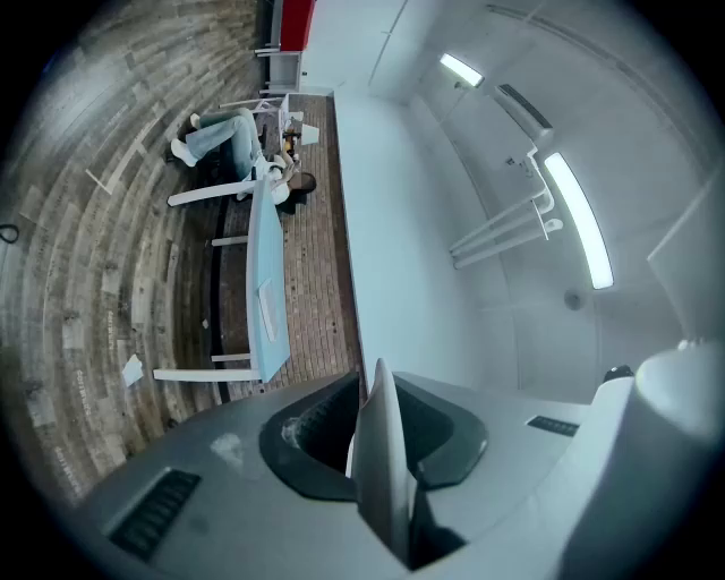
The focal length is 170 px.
Compared with the spot at pixel [313, 356], the spot at pixel [325, 177] is farther from the lens by 0.45 metres.
Compared with the spot at pixel [398, 340], the spot at pixel [457, 215] is farther from the lens by 0.61 metres.
The camera sees the spot at pixel [229, 201] at a depth of 1.56 metres.
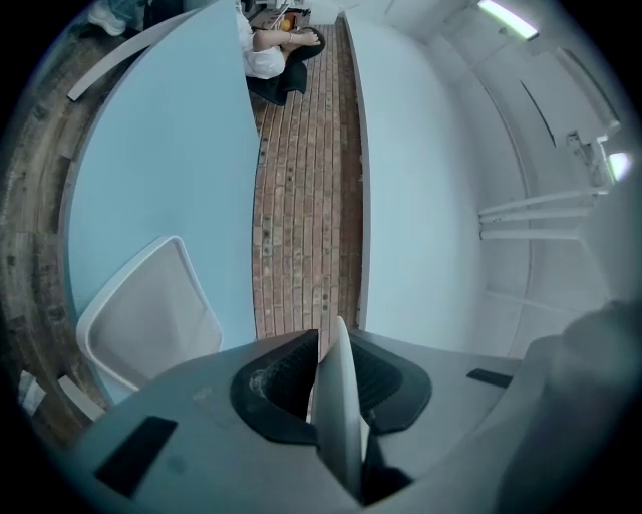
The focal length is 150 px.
The camera sees the spot at pixel [359, 293] at a depth of 0.98 metres.
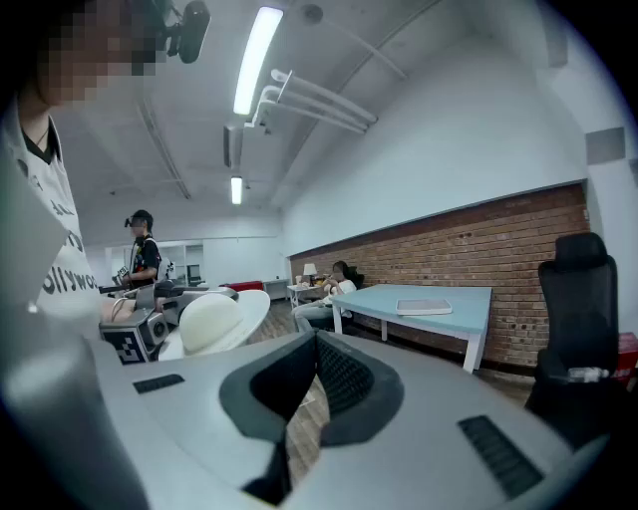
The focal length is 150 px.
The camera sees the spot at pixel [319, 121] at a depth of 1.68 metres.
